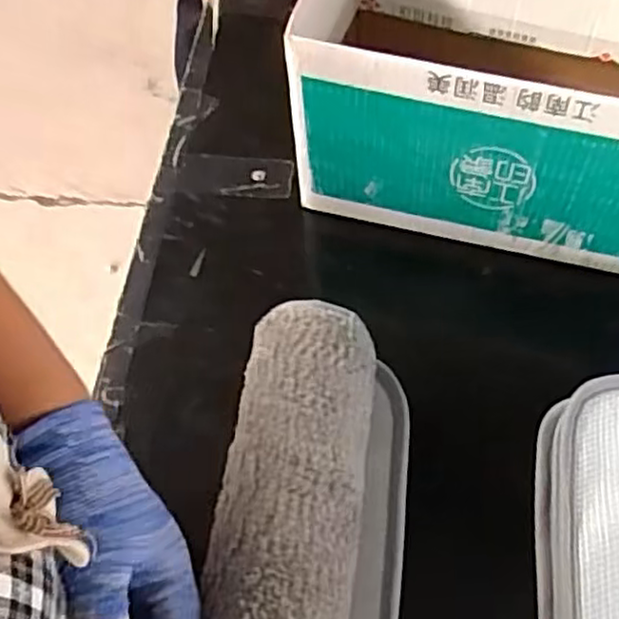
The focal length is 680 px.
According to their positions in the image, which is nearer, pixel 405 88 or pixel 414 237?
pixel 405 88

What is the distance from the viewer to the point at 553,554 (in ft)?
1.362

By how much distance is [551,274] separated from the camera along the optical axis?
0.554 m

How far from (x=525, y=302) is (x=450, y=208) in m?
0.121

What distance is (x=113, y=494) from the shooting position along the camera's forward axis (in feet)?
1.134

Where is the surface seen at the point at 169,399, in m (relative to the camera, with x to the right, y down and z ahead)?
(-0.099, 0.067, 0.510)

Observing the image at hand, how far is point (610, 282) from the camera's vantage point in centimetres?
54.4

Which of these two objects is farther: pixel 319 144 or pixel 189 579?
pixel 319 144

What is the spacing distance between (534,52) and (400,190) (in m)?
0.171

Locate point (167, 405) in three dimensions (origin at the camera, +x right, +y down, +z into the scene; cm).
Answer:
(-10.0, 7.0, 50.8)

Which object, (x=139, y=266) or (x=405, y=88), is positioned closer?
(x=405, y=88)

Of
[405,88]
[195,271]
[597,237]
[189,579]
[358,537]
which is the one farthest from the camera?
[195,271]

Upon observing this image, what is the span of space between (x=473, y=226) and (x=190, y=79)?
1.074 feet

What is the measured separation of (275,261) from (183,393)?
5.16 inches

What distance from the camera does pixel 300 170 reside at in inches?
22.05

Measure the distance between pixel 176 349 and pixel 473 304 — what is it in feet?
0.852

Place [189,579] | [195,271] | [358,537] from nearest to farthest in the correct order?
[189,579] < [358,537] < [195,271]

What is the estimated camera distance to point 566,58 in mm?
556

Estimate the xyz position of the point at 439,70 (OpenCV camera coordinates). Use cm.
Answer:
(8.3, -14.9, 43.1)

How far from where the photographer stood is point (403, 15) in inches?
23.09

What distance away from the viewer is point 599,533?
16.06 inches

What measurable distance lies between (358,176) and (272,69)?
23.2 cm

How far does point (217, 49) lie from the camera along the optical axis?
2.346 ft
